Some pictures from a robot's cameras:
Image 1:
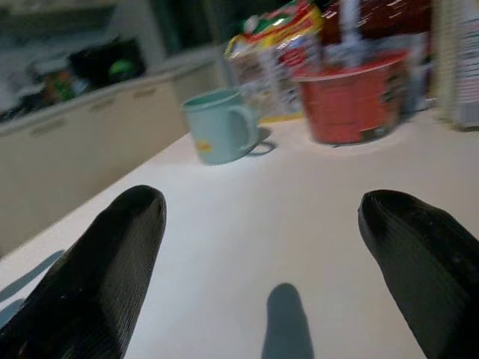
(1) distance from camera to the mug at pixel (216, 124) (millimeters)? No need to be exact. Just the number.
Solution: 369
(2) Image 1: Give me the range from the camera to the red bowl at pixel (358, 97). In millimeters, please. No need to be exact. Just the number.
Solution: 315
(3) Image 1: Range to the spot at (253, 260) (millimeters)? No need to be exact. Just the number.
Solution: 212
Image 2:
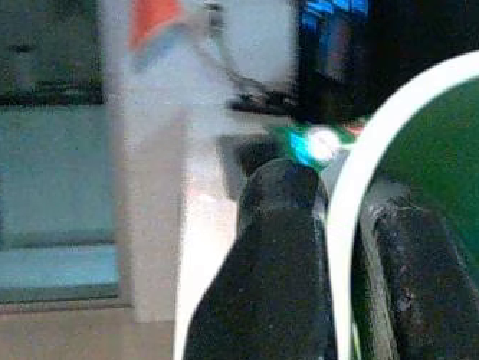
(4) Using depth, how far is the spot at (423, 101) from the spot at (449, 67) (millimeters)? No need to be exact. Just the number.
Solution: 7
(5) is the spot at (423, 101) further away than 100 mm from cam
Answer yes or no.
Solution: no
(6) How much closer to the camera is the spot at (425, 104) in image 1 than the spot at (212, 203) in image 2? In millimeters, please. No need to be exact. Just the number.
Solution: 397
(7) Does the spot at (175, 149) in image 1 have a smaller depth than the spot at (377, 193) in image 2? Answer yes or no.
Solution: no
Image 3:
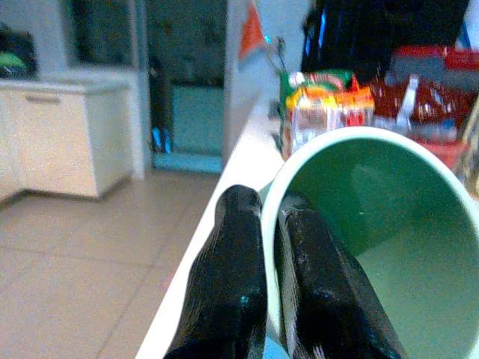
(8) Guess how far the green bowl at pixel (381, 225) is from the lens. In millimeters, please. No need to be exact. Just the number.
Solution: 125
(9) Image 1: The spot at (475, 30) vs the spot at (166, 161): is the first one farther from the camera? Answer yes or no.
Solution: no
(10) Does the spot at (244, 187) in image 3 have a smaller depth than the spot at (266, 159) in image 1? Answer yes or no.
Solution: yes
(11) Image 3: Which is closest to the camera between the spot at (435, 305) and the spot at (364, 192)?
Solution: spot at (435, 305)
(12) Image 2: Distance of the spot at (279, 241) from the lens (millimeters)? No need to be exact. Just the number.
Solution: 69
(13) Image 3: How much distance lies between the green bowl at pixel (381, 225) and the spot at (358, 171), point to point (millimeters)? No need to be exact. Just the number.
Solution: 30
